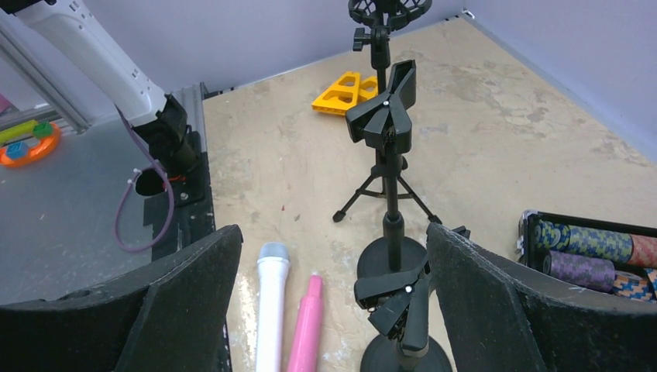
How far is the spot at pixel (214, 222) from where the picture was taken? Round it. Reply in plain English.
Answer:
It's roughly 59 cm from the lens.
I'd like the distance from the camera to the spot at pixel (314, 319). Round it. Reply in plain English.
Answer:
It's roughly 44 cm from the lens.
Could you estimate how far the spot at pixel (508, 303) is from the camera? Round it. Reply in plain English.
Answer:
The depth is 8 cm.
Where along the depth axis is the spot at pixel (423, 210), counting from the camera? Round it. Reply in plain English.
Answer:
Looks like 52 cm.
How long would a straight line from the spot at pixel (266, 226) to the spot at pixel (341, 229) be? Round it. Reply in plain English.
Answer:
They're about 13 cm apart.
